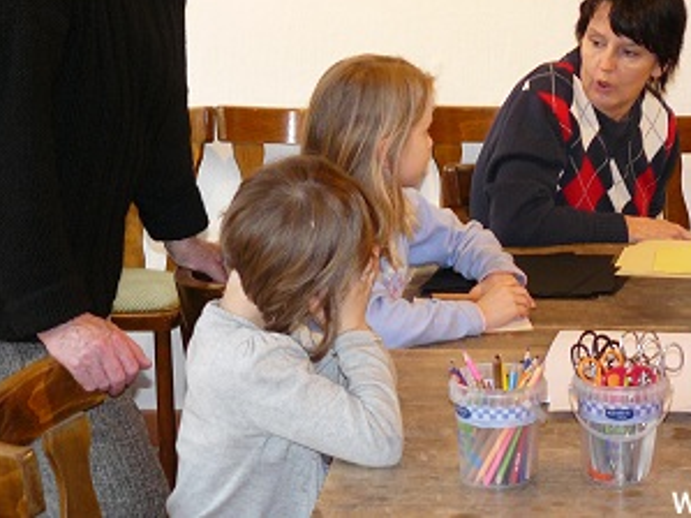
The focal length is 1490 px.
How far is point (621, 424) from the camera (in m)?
1.600
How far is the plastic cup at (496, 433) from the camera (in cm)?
160.1
